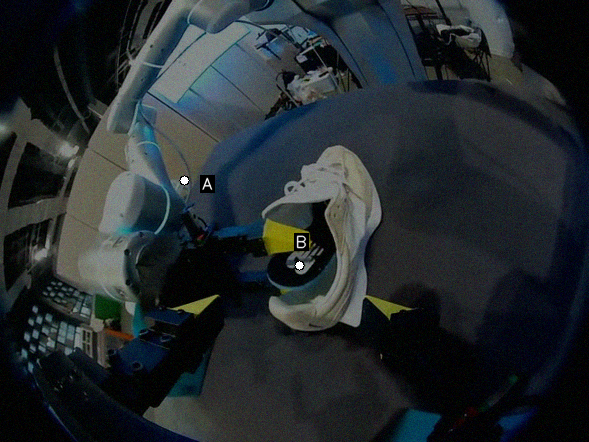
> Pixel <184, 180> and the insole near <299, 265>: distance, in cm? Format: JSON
{"result_cm": 173.7}
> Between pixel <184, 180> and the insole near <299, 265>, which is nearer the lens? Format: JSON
{"result": "insole near <299, 265>"}
